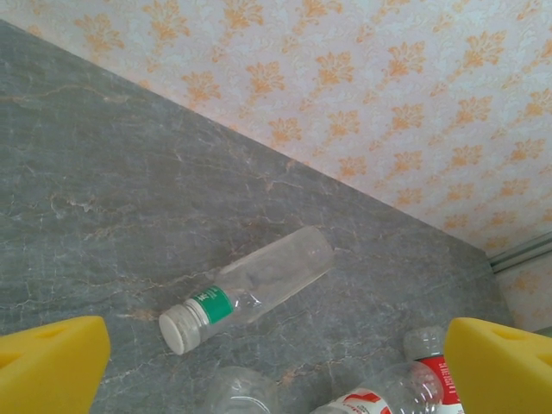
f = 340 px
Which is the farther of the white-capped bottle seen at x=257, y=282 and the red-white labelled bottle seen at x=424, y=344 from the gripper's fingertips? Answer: The red-white labelled bottle
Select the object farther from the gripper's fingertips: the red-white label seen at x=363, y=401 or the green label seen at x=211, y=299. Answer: The red-white label
